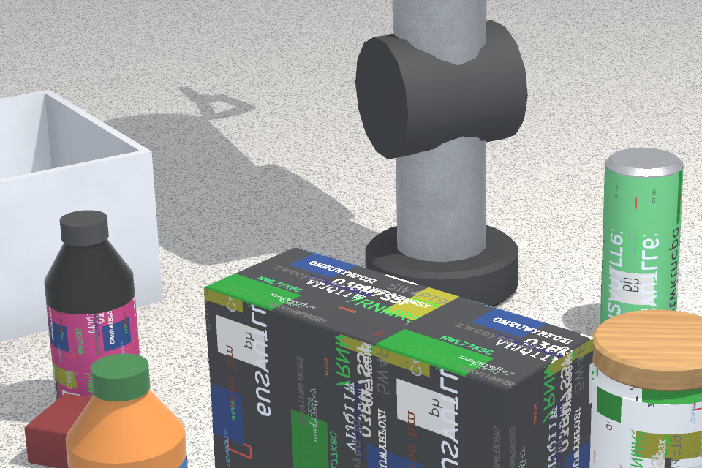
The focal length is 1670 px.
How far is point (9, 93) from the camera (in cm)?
181.4
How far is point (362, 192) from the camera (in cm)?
148.8
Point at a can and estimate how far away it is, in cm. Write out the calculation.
Position in the image: (640, 231)
Opposite edges: (602, 235), (679, 237)
Span in the image = √((679 − 602)² + (237 − 235)²) = 77 px
Physical span ≈ 5.2 cm
Distance from the camera = focal length × physical span / span in the image = 1670 × 5.2 / 77 = 112.8 cm
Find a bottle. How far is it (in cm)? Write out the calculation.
Position in the image: (88, 303)
Opposite edges: (47, 307), (134, 299)
Span in the image = √((134 − 47)² + (307 − 299)²) = 87 px
Physical span ≈ 5.5 cm
Distance from the camera = focal length × physical span / span in the image = 1670 × 5.5 / 87 = 105.6 cm
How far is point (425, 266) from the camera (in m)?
1.232
